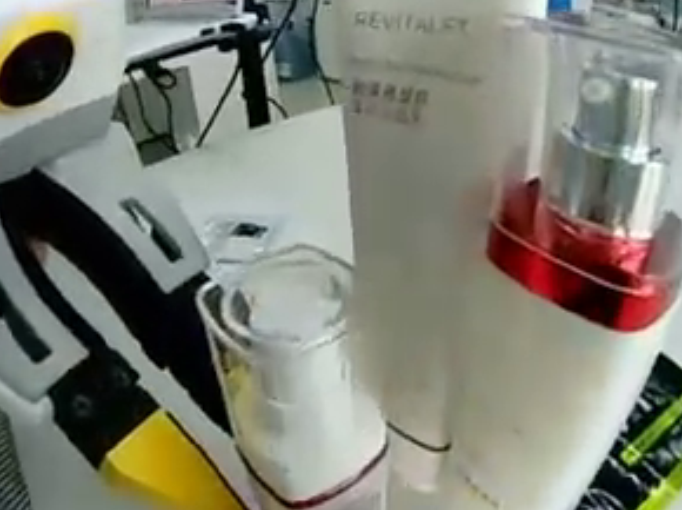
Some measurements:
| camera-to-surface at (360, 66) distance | 11 cm. |
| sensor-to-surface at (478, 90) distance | 9 cm. |
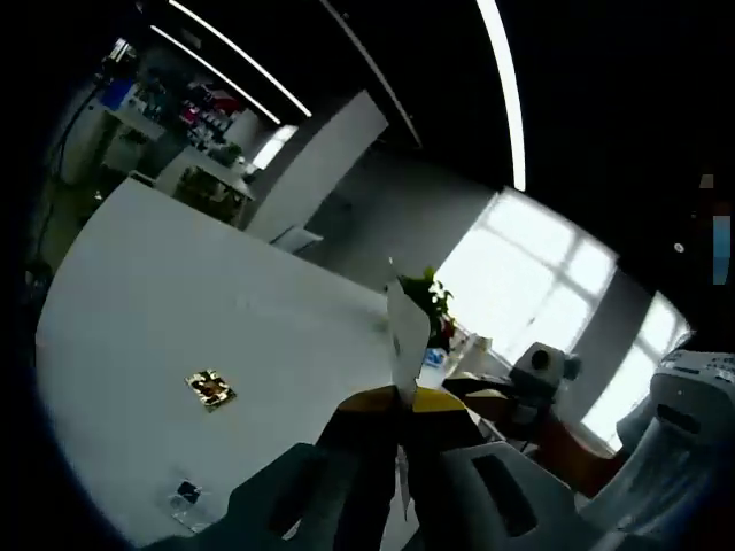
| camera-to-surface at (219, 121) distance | 334 cm. |
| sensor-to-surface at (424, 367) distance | 101 cm. |
